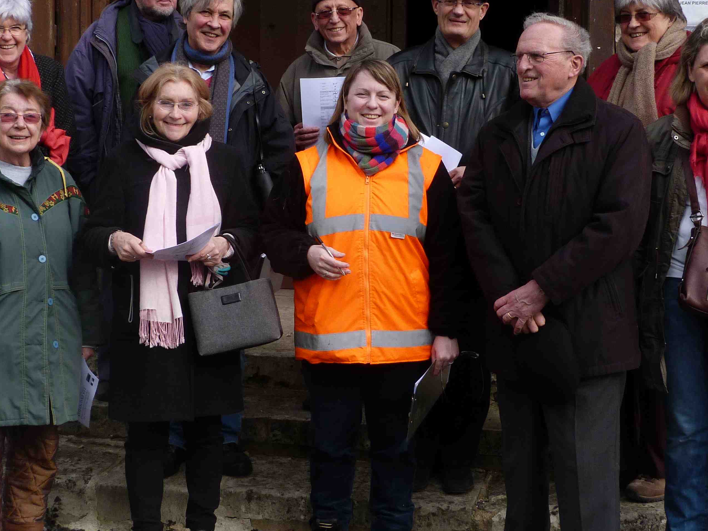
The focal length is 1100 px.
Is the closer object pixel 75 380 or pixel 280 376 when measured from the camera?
pixel 75 380

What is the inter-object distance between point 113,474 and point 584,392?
5.83ft

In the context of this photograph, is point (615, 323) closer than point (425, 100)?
Yes

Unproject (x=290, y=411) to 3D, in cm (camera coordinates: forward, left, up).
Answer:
(428, 25, -57)

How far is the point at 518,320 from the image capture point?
3.07 m

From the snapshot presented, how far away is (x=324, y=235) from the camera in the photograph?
330 cm

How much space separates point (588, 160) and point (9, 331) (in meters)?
1.78

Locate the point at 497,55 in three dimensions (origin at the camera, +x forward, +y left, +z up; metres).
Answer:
(3.80, -0.50, 0.73)

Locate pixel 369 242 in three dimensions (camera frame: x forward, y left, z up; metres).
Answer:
(3.26, -0.05, 0.07)

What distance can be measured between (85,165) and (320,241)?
112 centimetres

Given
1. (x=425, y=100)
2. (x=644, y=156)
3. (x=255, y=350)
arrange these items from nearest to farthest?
(x=644, y=156) → (x=425, y=100) → (x=255, y=350)

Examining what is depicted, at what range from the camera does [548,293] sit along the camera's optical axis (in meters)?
3.00

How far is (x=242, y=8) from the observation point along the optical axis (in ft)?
17.9

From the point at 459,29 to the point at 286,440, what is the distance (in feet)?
5.45

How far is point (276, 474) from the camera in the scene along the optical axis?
3.99m

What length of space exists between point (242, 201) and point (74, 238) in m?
0.54

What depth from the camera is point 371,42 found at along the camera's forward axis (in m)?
3.99

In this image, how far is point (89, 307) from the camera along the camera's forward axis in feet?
11.3

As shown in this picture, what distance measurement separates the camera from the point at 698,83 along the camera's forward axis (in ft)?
10.3

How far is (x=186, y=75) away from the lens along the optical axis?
131 inches

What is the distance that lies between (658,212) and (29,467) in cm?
208

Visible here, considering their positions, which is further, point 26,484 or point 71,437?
point 71,437

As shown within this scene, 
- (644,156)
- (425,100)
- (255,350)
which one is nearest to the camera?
(644,156)
